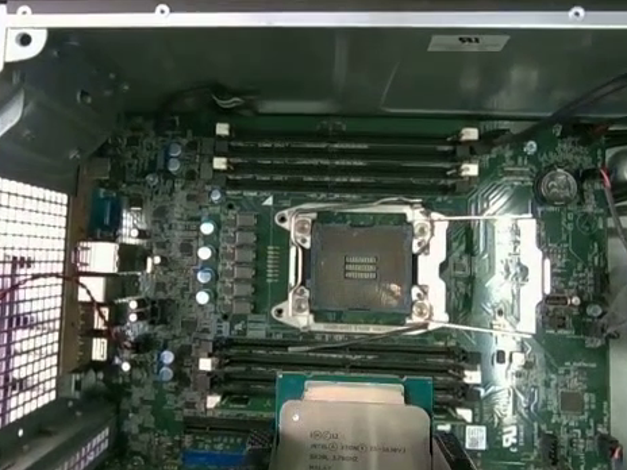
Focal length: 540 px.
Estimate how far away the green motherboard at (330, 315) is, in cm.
31.5
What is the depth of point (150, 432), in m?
0.316
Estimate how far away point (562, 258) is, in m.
0.309
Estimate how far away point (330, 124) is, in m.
0.324
